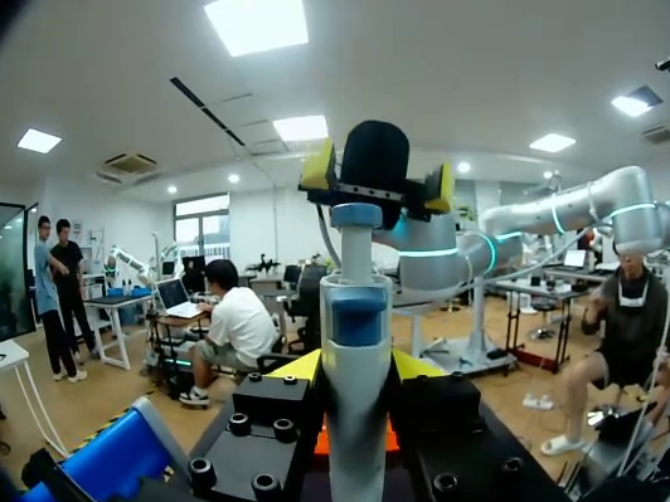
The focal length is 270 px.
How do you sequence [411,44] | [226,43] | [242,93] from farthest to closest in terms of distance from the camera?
[242,93] → [411,44] → [226,43]

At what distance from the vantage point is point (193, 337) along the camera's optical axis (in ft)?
8.25

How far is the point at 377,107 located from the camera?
2.60m

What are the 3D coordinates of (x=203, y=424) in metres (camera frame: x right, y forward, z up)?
(-0.965, 1.443, -1.228)

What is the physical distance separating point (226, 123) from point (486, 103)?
9.606 ft

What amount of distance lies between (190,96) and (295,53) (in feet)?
3.43

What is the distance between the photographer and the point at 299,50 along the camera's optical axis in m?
1.59

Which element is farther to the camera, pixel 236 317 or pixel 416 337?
pixel 416 337

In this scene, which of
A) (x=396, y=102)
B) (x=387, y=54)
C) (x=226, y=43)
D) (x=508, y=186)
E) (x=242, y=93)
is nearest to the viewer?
(x=226, y=43)

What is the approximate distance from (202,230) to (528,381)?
6.09 m

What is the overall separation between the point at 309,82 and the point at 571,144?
415.4 centimetres

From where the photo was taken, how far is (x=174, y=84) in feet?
5.35

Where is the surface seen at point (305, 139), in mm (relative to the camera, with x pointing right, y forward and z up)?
(-420, 3413, 1524)

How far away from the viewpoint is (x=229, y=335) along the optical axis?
1634 mm

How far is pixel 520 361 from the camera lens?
1931mm

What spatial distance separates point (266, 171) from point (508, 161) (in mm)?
4355

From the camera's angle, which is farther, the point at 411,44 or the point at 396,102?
the point at 396,102

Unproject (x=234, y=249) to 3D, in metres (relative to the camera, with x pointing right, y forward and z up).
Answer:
(-2.098, 5.338, 0.026)

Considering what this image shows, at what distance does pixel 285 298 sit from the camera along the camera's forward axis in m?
2.40

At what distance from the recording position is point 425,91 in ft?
7.24

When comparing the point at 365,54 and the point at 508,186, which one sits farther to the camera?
the point at 508,186

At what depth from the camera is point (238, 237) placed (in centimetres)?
533.4

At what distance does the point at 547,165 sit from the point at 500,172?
3.549ft
